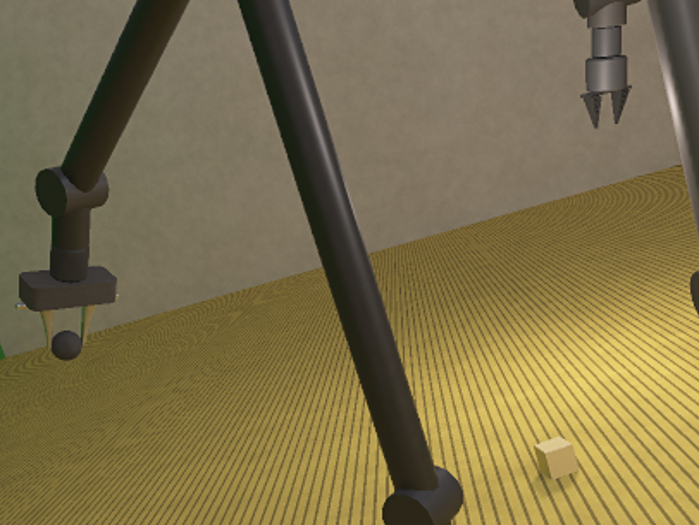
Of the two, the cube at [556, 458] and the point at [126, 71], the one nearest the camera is the point at [126, 71].
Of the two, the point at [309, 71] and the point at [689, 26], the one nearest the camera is the point at [309, 71].
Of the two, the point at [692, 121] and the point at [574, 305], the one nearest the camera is the point at [692, 121].
